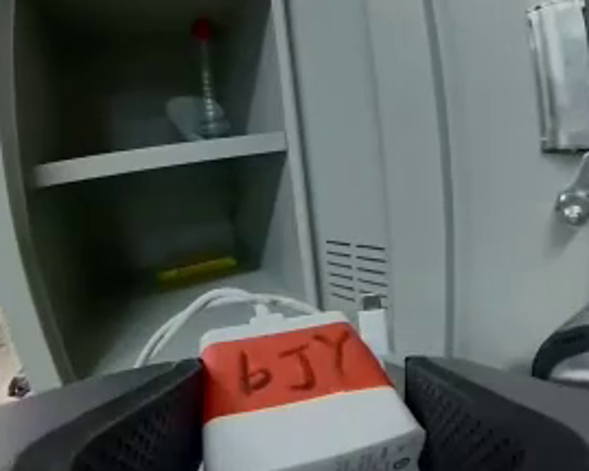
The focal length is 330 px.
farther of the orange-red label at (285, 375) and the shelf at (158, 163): the shelf
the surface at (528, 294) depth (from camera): 19 centimeters
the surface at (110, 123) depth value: 54 centimeters
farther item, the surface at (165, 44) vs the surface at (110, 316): the surface at (165, 44)
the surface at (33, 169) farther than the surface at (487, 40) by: 8 centimeters
